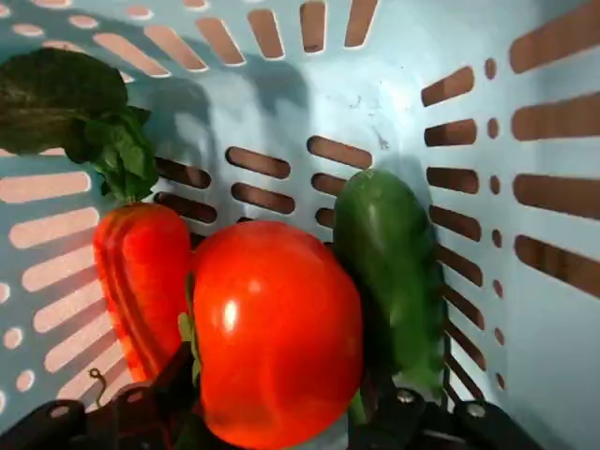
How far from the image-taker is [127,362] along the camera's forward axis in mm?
170

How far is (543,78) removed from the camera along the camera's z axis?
84mm

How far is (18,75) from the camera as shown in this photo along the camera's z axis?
114 mm

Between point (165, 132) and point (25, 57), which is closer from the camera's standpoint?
point (25, 57)

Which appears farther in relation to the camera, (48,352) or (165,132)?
(165,132)

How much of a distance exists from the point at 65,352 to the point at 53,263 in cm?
3.6

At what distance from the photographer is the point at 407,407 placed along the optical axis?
0.320 ft

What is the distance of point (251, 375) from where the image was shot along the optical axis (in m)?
0.118

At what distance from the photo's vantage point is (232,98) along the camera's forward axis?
0.174 metres

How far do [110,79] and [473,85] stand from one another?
132 mm

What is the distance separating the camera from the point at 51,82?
0.121 metres

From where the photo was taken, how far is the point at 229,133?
0.585ft

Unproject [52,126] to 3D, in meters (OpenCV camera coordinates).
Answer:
(-0.094, -0.038, 0.136)

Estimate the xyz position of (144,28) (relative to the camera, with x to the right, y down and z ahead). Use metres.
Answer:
(-0.050, -0.063, 0.114)

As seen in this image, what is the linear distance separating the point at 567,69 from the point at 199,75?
0.139m

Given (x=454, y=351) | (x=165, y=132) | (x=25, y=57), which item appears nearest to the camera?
(x=25, y=57)

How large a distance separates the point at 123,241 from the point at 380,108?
0.129m

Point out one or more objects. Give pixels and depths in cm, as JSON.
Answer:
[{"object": "dark green cucumber", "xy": [386, 273], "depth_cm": 15.1}, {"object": "leafy-topped carrot", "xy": [145, 280], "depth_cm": 15.0}, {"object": "tomato", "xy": [277, 333], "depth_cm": 11.8}]
